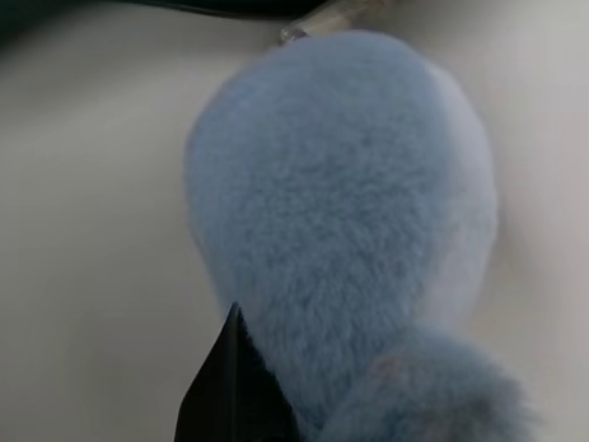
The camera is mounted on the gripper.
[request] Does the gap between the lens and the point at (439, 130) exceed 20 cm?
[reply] nope
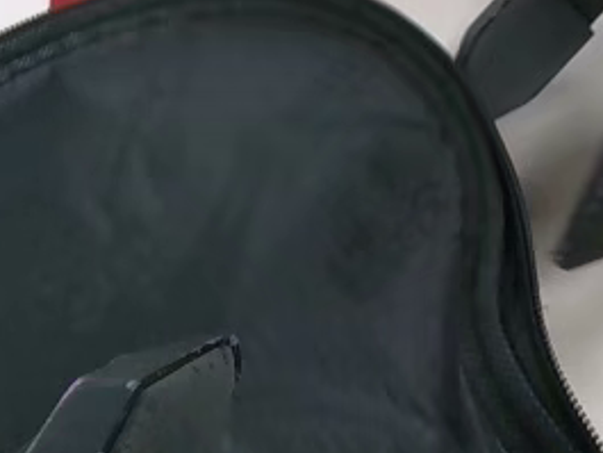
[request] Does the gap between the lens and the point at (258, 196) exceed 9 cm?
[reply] yep
